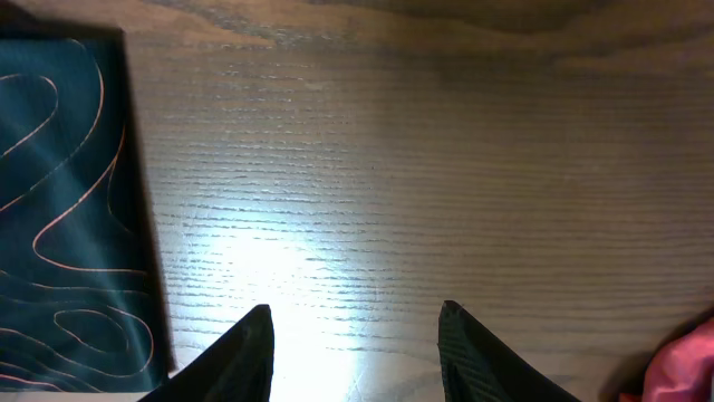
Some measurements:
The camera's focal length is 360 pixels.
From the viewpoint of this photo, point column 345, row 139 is 7.3 in away.
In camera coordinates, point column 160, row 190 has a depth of 7.4 in.
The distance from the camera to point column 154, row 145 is 7.2 in.
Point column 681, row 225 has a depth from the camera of 7.9 in.
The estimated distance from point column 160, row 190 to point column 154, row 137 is 1.1 in.
